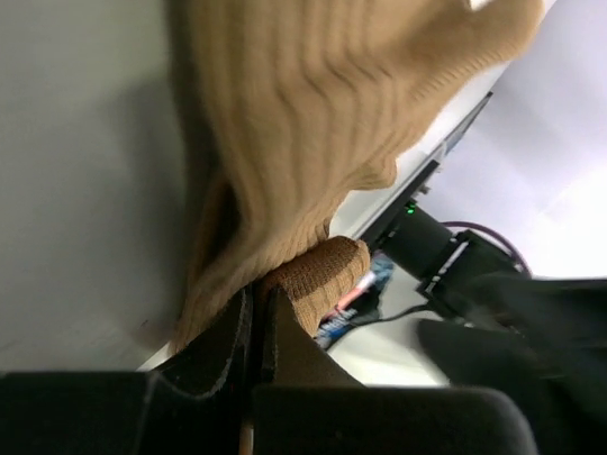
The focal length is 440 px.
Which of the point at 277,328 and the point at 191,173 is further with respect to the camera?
the point at 277,328

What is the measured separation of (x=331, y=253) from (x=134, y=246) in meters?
0.10

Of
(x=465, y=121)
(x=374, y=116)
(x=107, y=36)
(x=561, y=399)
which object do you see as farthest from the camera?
(x=465, y=121)

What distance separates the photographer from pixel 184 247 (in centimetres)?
9.4

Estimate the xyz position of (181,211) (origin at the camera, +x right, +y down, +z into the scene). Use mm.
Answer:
(-22, -3, 80)

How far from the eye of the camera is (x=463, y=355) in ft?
0.61

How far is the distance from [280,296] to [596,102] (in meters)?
0.59

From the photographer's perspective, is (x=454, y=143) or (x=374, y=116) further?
(x=454, y=143)

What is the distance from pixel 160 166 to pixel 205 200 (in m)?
0.02

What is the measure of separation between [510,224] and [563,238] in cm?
7.6

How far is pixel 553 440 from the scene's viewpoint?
0.18 m

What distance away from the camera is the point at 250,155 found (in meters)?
0.08

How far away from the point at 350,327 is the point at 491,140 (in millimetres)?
454

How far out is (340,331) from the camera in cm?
91.1

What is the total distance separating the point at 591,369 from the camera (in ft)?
0.49

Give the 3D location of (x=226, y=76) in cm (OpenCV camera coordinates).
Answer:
(-1.1, -2.1, 6.2)

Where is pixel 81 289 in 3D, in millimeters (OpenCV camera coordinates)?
(-36, 10, 69)

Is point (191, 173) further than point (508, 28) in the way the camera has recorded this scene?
No

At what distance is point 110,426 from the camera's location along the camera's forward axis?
3.0cm

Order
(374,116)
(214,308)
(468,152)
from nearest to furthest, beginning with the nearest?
(374,116), (214,308), (468,152)

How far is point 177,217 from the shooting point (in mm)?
81

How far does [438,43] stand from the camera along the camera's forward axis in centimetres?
10.6

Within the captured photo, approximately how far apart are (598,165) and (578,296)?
525mm
